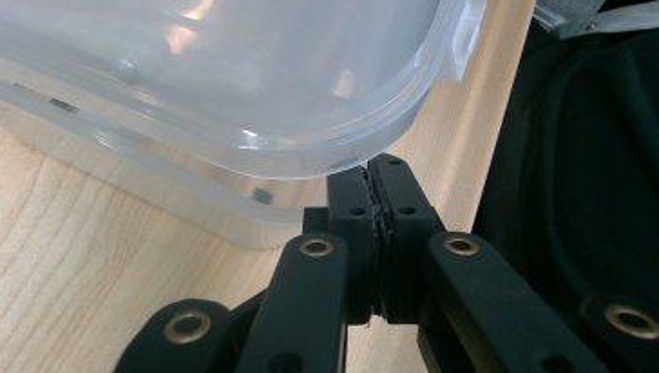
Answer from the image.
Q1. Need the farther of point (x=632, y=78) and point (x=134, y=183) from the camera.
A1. point (x=632, y=78)

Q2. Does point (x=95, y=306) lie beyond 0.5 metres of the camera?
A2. no

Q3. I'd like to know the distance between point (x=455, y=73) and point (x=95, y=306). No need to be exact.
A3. 0.22 metres

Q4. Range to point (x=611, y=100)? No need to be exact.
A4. 0.28 metres

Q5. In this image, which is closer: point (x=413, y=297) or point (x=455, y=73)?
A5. point (x=413, y=297)

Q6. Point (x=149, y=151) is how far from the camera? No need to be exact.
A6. 0.22 metres

